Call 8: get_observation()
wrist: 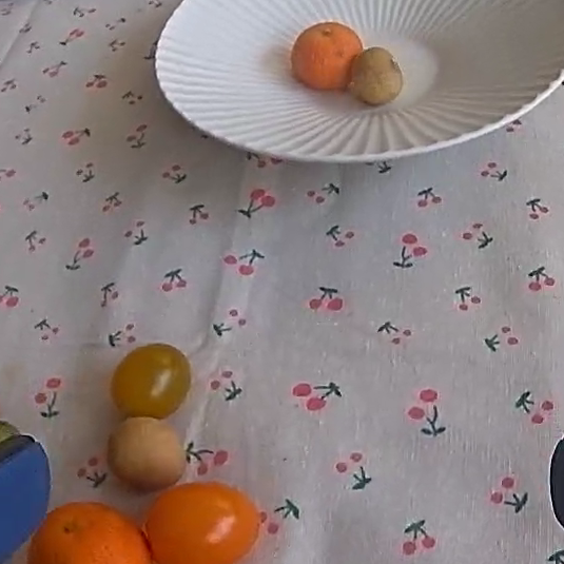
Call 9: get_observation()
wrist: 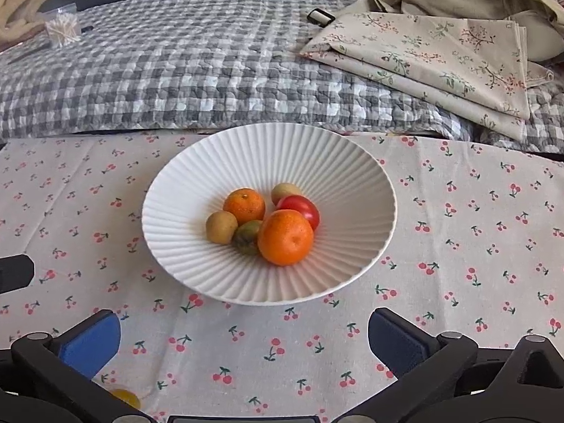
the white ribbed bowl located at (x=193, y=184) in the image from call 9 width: 21.1 cm
